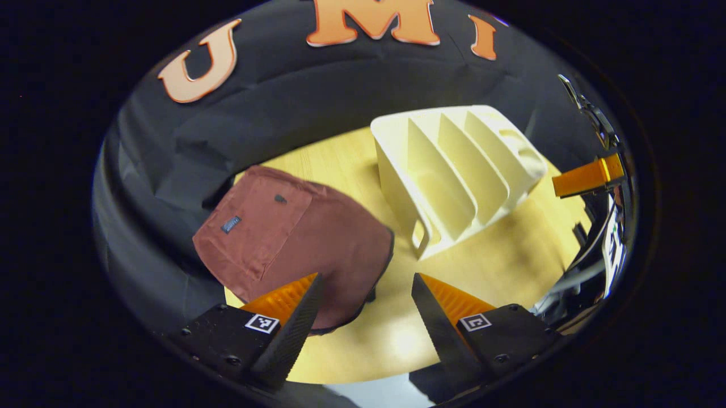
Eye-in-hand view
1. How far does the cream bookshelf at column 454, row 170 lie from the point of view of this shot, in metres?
The cream bookshelf at column 454, row 170 sits about 0.244 m away.
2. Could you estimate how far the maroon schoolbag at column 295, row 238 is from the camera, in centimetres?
About 31.6 cm from the camera.
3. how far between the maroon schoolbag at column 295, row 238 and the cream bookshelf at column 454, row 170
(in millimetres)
The distance is about 301 mm.
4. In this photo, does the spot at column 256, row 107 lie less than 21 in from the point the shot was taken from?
Yes.
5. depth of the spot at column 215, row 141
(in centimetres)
Close to 37.3 cm.
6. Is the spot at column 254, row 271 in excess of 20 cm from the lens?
Yes.
